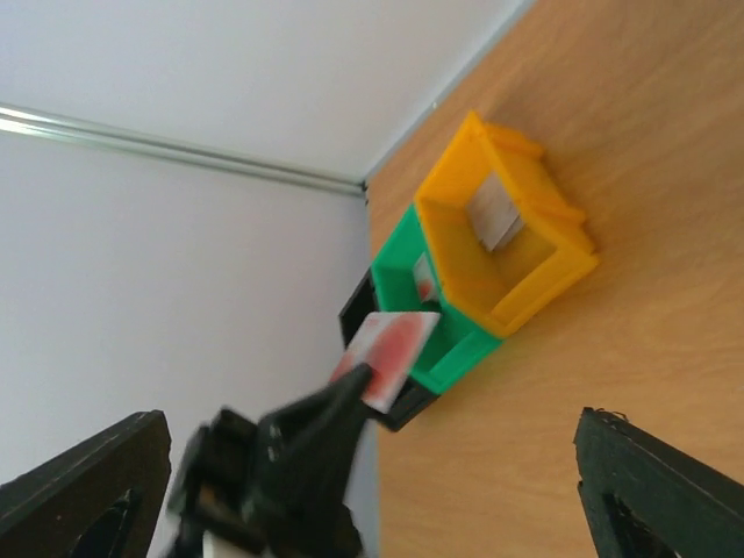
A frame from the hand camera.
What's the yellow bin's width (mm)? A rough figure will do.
132 millimetres
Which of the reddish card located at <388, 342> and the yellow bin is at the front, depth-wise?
The reddish card
